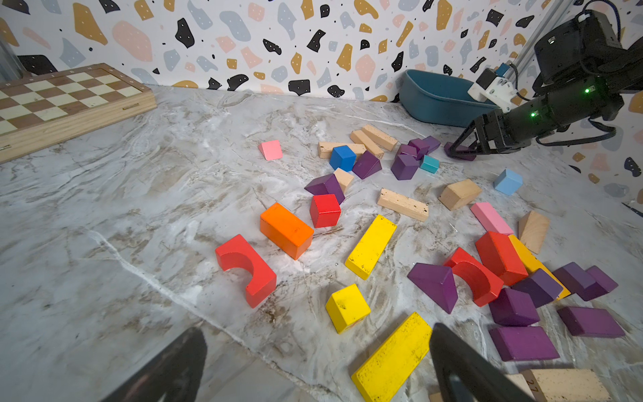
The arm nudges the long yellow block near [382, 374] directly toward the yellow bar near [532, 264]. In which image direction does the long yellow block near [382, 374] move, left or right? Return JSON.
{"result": "right"}

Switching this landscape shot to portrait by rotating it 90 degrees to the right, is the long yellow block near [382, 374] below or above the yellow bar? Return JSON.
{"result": "above"}

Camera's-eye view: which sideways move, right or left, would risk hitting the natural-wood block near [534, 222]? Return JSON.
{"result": "right"}

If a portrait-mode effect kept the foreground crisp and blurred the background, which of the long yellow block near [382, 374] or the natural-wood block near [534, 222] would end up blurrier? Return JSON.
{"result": "the natural-wood block"}

